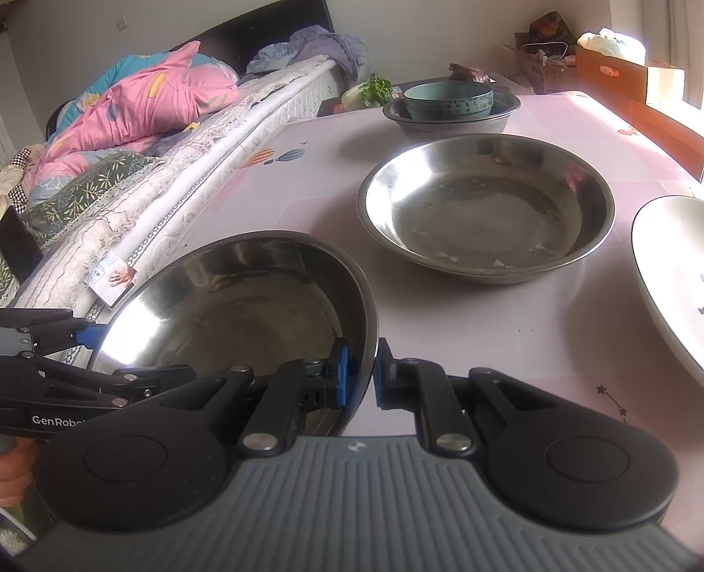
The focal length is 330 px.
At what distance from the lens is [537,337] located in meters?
0.164

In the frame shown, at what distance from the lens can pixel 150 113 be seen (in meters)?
0.669

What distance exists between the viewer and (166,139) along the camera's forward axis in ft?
2.339

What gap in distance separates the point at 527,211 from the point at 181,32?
92.08 inches

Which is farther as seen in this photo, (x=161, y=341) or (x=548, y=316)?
(x=161, y=341)

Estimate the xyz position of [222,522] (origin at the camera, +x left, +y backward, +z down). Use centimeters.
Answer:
(1.9, -3.4, 3.6)

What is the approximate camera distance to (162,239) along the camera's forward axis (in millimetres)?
450

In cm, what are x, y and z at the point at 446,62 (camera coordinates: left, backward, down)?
(-51.3, -155.6, -118.0)

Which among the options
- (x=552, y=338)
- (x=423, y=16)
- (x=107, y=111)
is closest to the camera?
(x=552, y=338)

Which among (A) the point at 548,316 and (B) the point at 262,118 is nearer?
(A) the point at 548,316

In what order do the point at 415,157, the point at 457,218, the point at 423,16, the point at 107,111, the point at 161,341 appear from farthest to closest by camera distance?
the point at 423,16
the point at 107,111
the point at 415,157
the point at 457,218
the point at 161,341

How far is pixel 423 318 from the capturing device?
19.5 cm

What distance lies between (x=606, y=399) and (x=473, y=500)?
142mm

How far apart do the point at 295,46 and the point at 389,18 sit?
1.883 feet

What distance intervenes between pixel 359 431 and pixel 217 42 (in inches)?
86.24

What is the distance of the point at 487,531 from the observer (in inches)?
1.30

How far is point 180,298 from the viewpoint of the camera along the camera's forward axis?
8.04 inches

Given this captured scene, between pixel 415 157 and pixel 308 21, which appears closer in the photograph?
pixel 415 157

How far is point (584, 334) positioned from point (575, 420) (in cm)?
13.0

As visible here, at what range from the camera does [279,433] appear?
58 mm

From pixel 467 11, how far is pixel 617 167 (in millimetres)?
1715

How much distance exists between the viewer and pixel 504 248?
0.711ft

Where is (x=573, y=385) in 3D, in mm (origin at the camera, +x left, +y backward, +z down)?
(-113, -136, 60)
